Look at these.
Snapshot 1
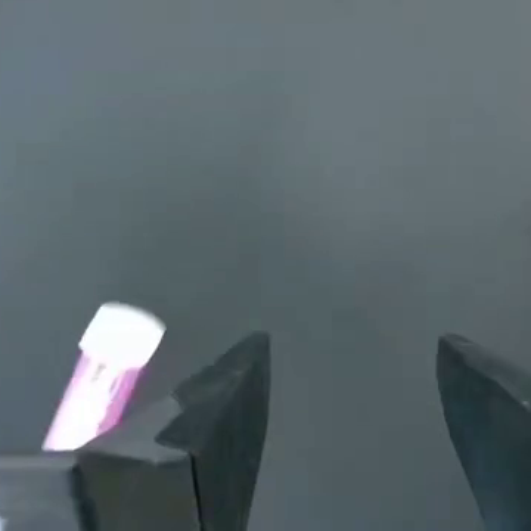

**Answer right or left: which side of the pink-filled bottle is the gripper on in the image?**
right

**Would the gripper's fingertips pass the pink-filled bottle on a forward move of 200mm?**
Yes.

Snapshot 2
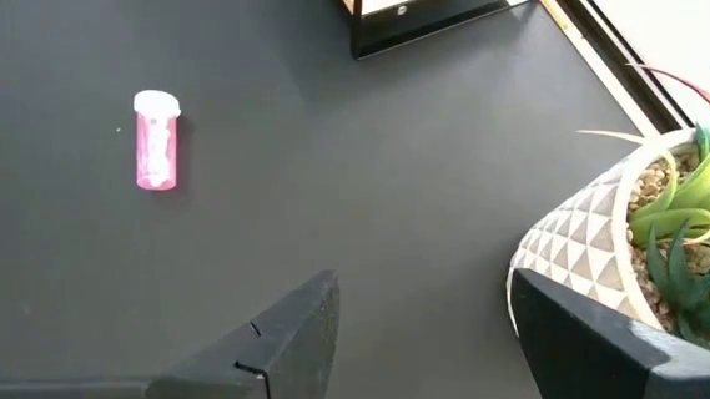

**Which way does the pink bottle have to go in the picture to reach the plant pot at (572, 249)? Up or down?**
down

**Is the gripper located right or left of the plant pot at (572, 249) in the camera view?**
left

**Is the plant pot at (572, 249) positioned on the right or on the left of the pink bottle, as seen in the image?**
right

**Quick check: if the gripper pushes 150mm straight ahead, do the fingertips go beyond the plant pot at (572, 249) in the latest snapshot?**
Yes.

